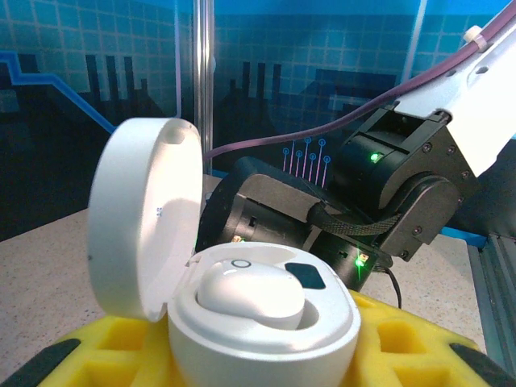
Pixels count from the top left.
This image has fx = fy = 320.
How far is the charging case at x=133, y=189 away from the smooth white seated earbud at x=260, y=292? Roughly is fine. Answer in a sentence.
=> The distance of the charging case at x=133, y=189 from the smooth white seated earbud at x=260, y=292 is about 3 cm.
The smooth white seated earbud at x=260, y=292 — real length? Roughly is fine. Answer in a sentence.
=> End to end, the smooth white seated earbud at x=260, y=292 spans about 2 cm.
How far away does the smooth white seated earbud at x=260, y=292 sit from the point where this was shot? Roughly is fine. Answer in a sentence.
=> The depth of the smooth white seated earbud at x=260, y=292 is 6 cm.
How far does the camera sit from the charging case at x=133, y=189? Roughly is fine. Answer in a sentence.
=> In camera coordinates, the charging case at x=133, y=189 has a depth of 5 cm.
